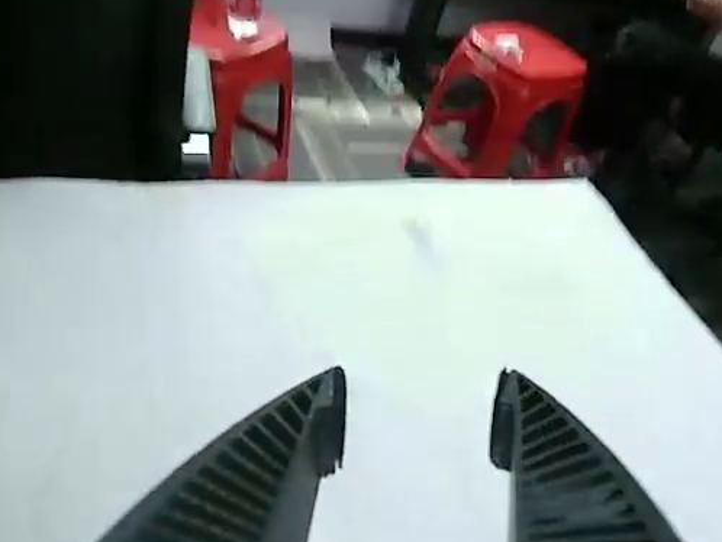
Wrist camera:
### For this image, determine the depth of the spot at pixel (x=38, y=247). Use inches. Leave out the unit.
18

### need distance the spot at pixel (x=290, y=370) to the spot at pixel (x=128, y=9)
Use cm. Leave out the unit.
36

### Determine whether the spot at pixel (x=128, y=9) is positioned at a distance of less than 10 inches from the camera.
no

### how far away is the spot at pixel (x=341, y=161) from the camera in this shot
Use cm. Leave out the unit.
177

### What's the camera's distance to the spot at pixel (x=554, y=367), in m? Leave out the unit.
0.46

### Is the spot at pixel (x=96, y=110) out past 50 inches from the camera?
no

